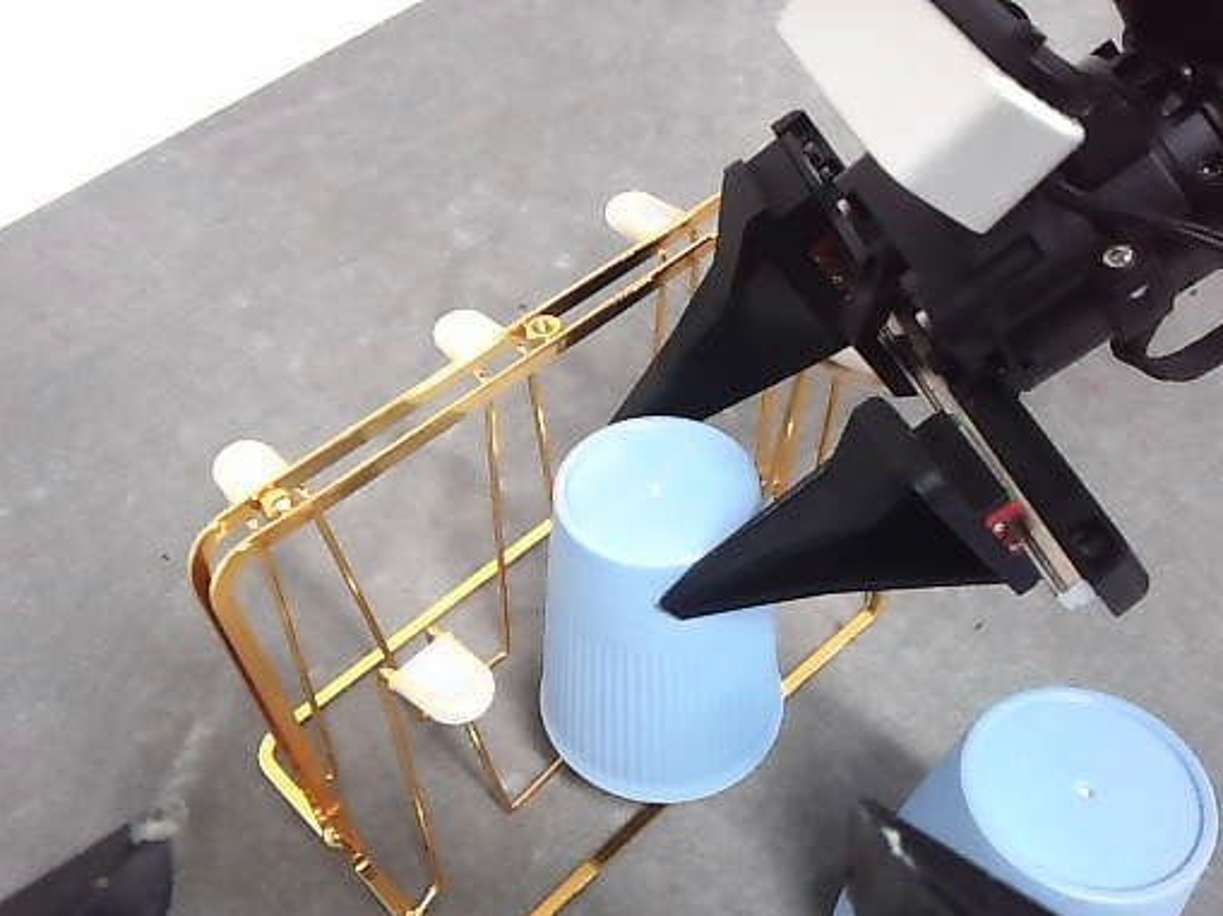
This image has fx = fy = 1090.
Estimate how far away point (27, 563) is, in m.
0.495
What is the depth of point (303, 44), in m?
0.728
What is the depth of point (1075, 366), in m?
0.511
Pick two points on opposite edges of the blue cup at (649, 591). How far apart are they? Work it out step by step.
Real size ≈ 11.9 cm
Edges: (630, 422), (674, 802)
Size in pixels = sqrt((674 - 630)^2 + (802 - 422)^2) = 383 px
